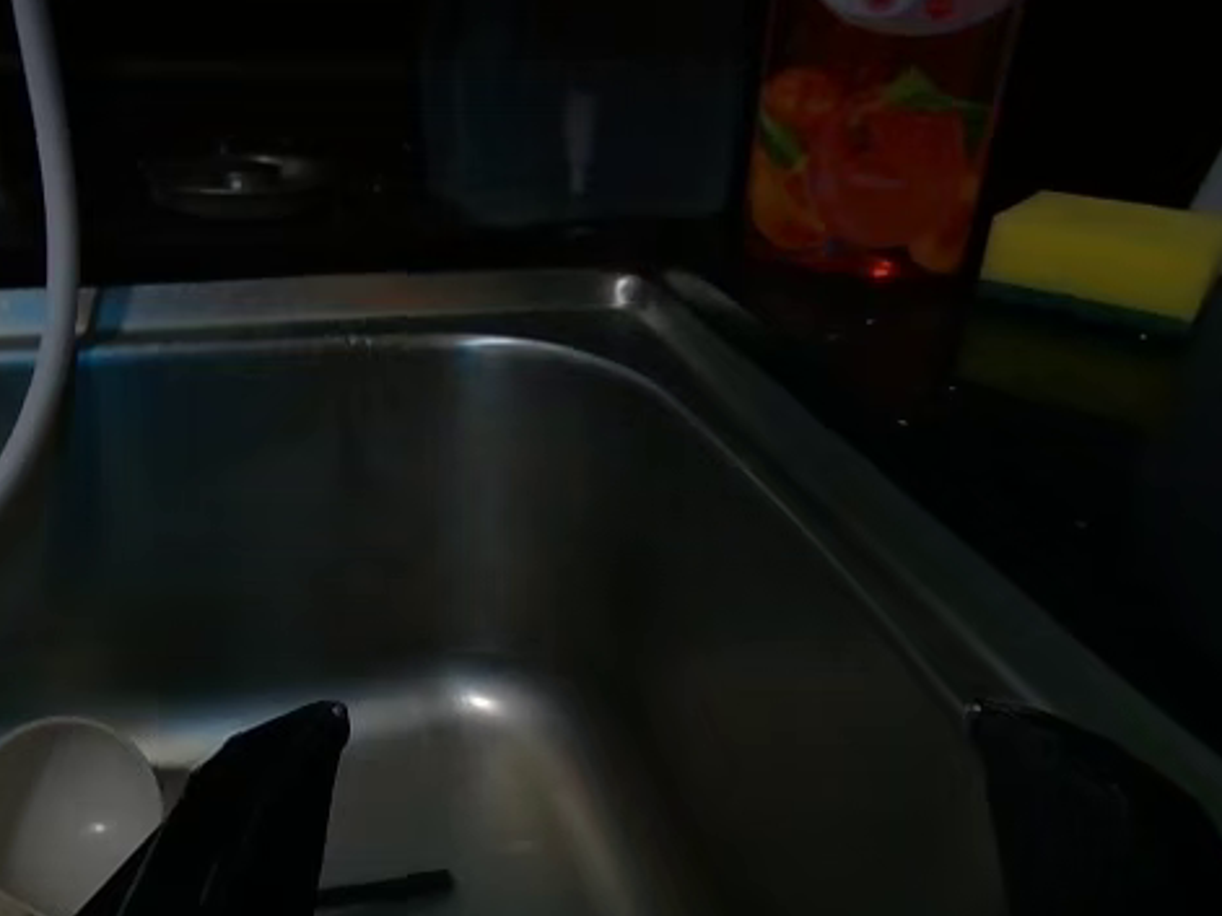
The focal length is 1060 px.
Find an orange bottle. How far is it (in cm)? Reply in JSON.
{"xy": [888, 60], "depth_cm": 35.9}
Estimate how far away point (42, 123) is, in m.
0.354
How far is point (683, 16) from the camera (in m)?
0.422
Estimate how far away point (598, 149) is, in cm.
43.9
